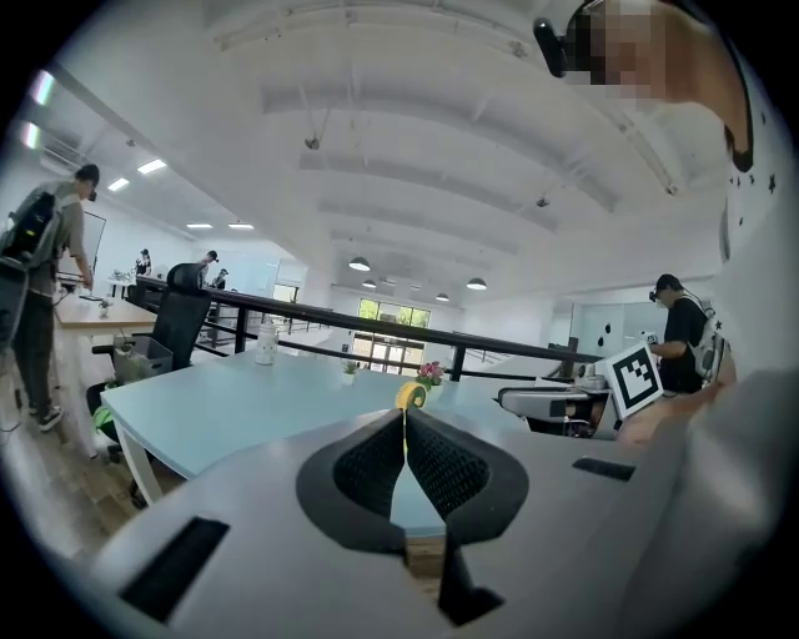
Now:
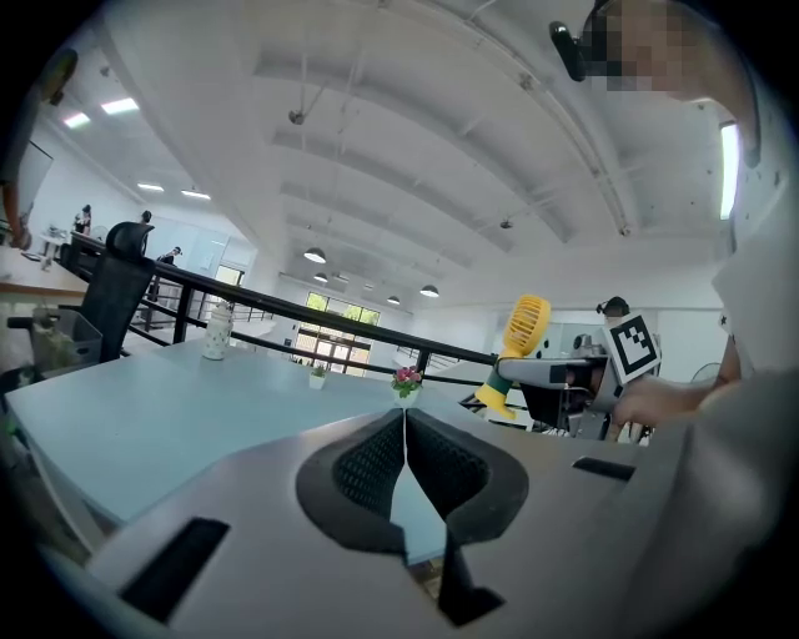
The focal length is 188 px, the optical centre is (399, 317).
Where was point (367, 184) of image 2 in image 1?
[396, 188]
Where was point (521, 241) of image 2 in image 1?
[564, 217]
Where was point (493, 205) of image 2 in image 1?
[528, 184]
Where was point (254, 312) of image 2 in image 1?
[311, 323]
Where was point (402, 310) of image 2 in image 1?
[453, 306]
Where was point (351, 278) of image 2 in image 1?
[398, 281]
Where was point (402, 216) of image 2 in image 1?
[437, 213]
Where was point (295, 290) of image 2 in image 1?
[347, 298]
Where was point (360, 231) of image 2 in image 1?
[399, 234]
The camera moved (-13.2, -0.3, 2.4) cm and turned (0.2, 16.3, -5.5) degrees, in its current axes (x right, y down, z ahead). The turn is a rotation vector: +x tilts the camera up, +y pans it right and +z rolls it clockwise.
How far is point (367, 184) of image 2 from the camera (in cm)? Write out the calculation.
Match in image 1: (396, 188)
Lens distortion: too large to triangulate
Depth ≈ 326.9 cm
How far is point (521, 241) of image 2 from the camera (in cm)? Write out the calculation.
Match in image 1: (564, 217)
Lens distortion: too large to triangulate
Depth ≈ 371.1 cm
